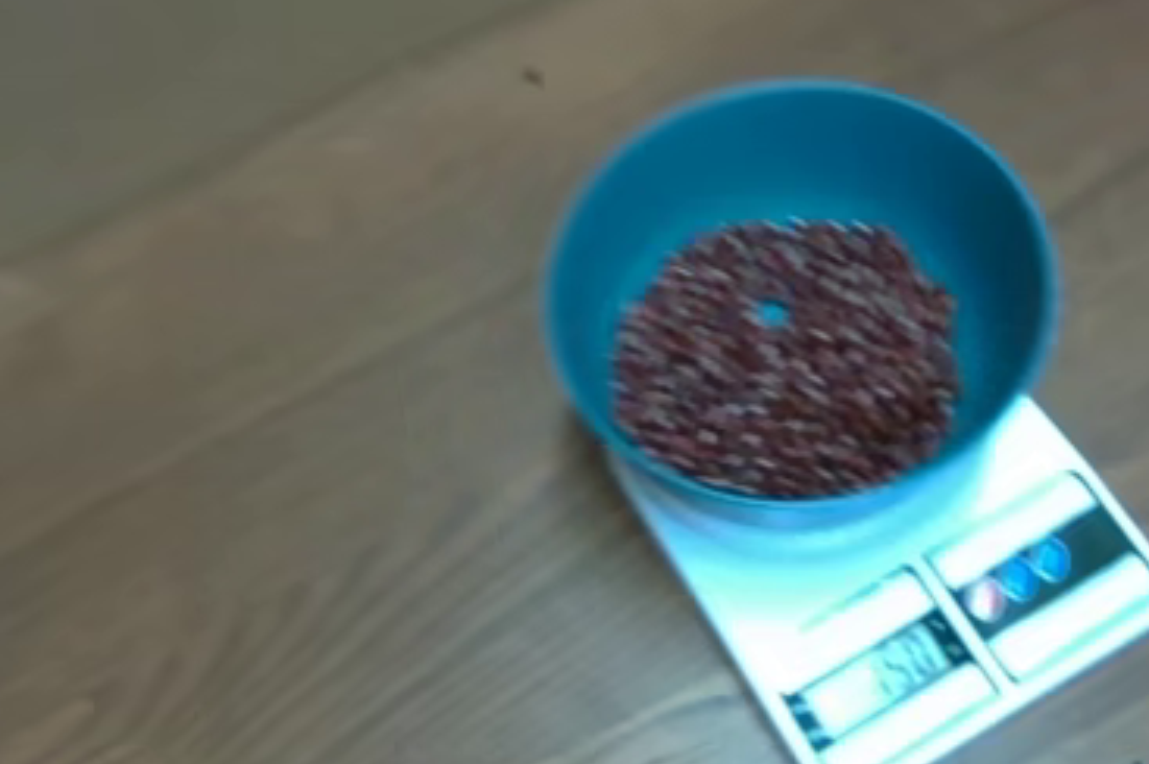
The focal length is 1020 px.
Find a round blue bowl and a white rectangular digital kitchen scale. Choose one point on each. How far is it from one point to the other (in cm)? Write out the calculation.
Round blue bowl: pixel (778, 148), depth ≈ 38.9 cm
White rectangular digital kitchen scale: pixel (912, 615), depth ≈ 37.2 cm
Offset across the image ≈ 18.3 cm
Depth offset = 38.9 − 37.2 = 1.7 cm
Straight-line distance = √(offset across the image² + depth offset²) = √(18.3² + 1.7²) = 18.4 cm
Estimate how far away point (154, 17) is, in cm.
59.4
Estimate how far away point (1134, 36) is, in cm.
48.4
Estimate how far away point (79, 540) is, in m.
0.461
